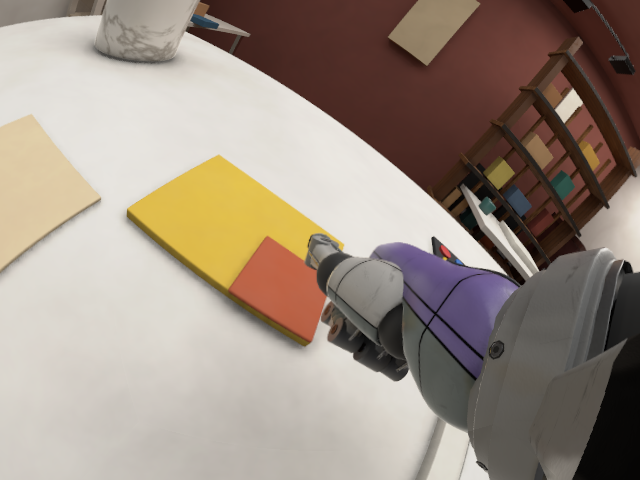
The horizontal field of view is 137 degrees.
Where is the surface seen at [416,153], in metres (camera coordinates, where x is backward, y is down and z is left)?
(-2.536, -0.887, -0.990)

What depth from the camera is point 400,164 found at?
2.650 metres

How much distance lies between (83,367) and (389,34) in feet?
9.430

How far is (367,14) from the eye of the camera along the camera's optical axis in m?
1.907

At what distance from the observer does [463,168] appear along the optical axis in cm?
175.0

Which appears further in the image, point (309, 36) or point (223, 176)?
point (309, 36)

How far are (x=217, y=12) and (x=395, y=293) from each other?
3589 mm

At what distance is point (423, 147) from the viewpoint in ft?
8.140

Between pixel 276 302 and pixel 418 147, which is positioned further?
pixel 418 147

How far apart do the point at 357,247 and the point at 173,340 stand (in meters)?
0.296

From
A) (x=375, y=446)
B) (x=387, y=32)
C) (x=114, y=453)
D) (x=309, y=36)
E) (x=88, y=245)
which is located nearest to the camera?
(x=114, y=453)

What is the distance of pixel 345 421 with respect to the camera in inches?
8.28

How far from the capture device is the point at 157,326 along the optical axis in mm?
178

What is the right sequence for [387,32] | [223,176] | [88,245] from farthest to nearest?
1. [387,32]
2. [223,176]
3. [88,245]

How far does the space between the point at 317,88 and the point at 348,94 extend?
32.9cm

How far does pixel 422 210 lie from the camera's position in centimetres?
73.0

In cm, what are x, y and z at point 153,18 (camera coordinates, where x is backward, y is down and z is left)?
(-35.2, -47.1, 35.4)

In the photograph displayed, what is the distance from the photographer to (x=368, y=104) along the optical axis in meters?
2.415

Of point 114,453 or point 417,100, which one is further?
point 417,100

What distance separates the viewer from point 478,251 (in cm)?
85.0

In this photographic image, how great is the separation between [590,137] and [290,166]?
11.185 ft

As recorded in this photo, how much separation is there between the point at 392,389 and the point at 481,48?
287.2 cm

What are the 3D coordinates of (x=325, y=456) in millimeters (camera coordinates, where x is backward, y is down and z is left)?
(-177, 184, -5)
